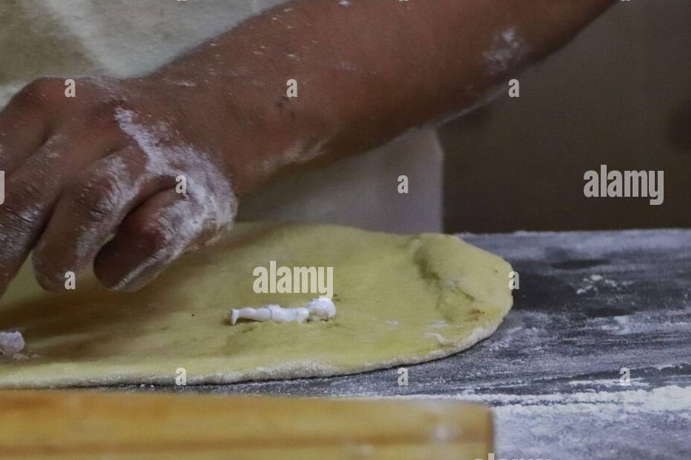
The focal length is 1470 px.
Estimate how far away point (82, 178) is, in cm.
48.8
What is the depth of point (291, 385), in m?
0.485
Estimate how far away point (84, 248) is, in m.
0.486
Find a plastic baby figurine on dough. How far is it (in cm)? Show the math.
Position in the image: (287, 314)
Edge pixels: (229, 316), (335, 310)
Size in the image = sqrt((335 - 229)^2 + (316 - 310)^2) = 106 px
Real size: about 3.8 cm
Distance from the camera = focal length * real size / size in the image = 1470 * 3.8 / 106 = 52.7 cm
